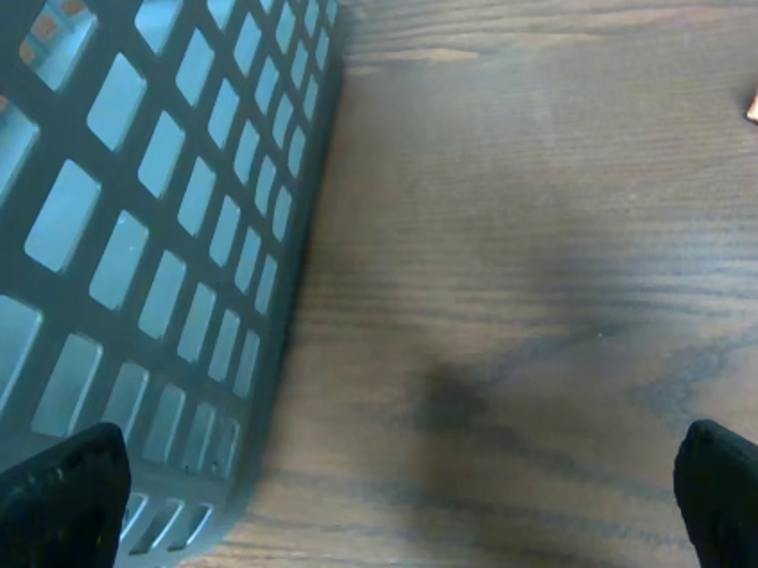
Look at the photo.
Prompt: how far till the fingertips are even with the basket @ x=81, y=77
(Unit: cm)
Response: 7.0 centimetres

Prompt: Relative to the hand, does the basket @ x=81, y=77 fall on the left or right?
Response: left

